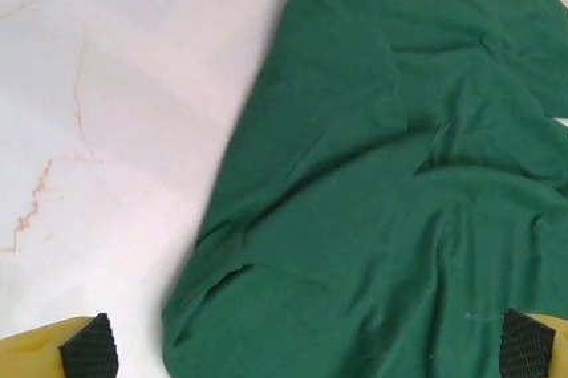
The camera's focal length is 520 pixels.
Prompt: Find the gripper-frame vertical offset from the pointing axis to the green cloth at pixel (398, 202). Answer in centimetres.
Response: It's 15.3 centimetres down.

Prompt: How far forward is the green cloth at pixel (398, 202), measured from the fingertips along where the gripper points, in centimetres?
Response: Roughly 29.7 centimetres.

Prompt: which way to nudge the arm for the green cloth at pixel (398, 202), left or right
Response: It's right for the green cloth at pixel (398, 202).

